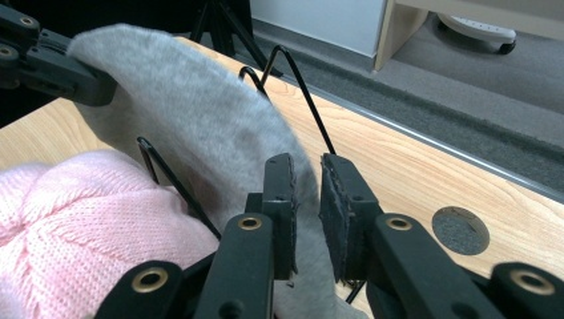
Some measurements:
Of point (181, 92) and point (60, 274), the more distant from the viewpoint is point (181, 92).
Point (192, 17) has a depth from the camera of one thousand four hundred ninety millimetres.
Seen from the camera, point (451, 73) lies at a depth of one thousand three hundred thirty-one millimetres.
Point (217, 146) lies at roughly one hundred forty-four millimetres from the camera.
